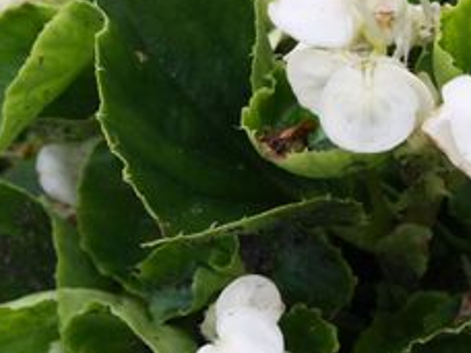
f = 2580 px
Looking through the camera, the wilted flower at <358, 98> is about 505 mm away.
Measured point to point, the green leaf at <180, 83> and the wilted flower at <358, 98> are 78 mm apart.
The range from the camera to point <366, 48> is 520 mm.
